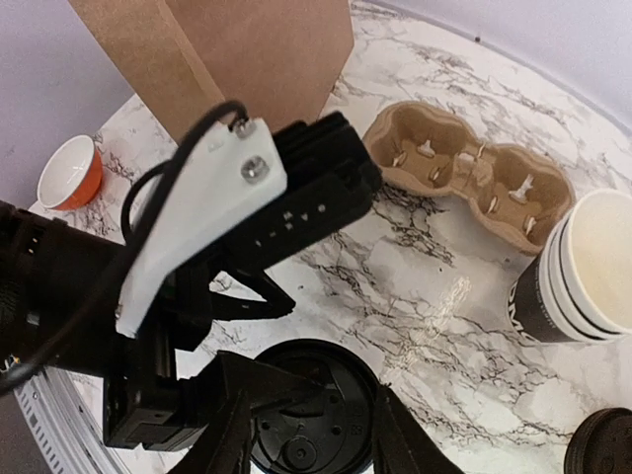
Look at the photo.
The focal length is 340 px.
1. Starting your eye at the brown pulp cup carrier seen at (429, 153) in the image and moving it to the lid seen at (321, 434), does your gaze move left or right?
left
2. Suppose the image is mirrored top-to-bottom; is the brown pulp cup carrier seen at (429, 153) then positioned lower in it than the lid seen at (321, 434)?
yes
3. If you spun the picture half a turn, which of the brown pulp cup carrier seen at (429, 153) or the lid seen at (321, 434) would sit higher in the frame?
the lid
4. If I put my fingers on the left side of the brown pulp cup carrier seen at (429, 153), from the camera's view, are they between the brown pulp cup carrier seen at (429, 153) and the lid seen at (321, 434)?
yes
